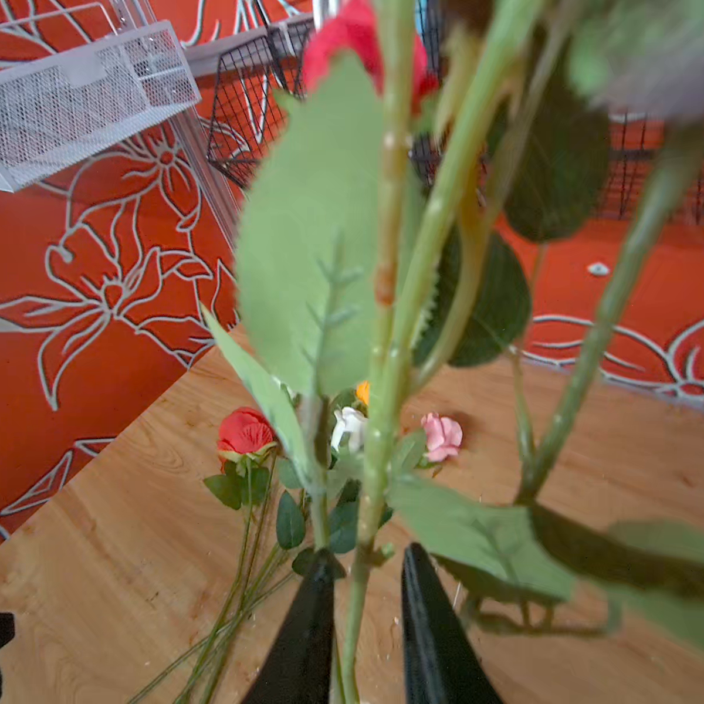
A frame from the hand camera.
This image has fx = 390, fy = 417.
**If I tell you to grab whichever is farther left in the image, which do you take, the red rose near (x=247, y=436) or the pink flower near (x=443, y=429)?**
the red rose

**Would a rightward swipe starting at the pink flower near (x=443, y=429), as seen by the camera, head toward the red rose near (x=247, y=436)?**
no

